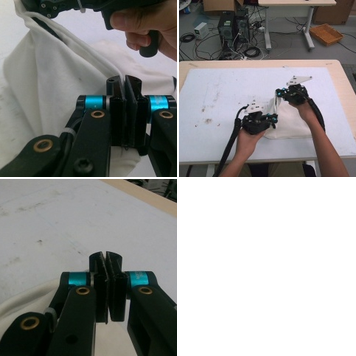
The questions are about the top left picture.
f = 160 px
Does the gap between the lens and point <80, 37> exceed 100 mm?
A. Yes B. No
A

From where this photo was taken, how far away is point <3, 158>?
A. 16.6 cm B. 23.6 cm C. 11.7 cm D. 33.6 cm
A

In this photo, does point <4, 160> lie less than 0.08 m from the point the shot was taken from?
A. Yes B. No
B

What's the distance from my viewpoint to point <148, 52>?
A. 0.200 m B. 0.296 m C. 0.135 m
A

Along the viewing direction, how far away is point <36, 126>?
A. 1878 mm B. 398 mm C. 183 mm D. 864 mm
C

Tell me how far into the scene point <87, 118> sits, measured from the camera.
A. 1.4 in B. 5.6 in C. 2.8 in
C

